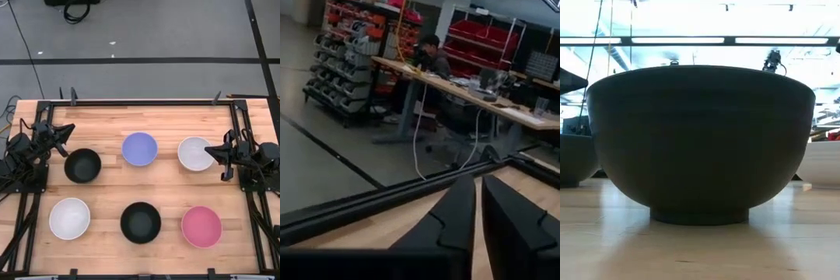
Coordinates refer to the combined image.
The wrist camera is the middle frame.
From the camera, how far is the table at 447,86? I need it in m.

About 2.290 m.

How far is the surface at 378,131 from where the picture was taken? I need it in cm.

It's roughly 314.6 cm from the lens.

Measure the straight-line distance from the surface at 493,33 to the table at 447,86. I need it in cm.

It's about 202.8 cm.

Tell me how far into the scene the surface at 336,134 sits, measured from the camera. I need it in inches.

That's 108.3 in.

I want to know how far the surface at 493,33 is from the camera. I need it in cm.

It's roughly 389.9 cm from the lens.

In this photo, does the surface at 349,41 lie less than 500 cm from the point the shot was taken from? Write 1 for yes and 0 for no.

1

